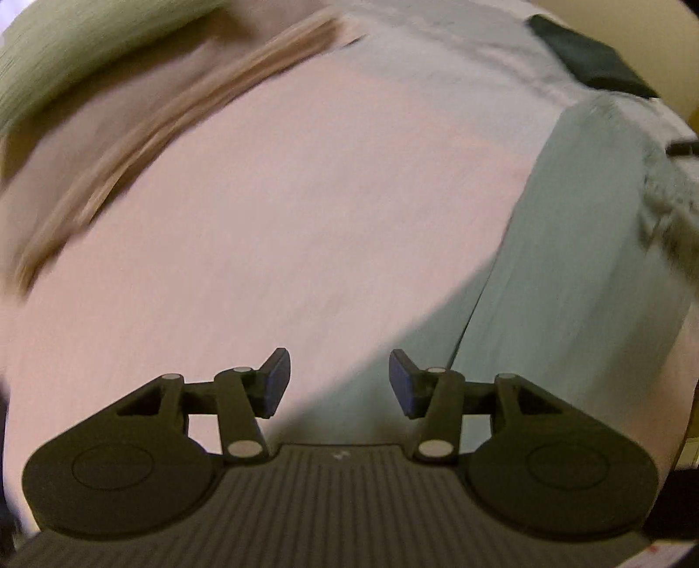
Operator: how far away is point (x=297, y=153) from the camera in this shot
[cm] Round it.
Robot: about 36 cm
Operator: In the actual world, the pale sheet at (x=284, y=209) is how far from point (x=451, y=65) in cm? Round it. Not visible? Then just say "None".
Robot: about 38 cm
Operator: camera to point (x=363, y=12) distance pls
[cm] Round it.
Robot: about 50 cm
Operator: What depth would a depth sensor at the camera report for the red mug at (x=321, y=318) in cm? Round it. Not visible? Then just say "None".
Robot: None
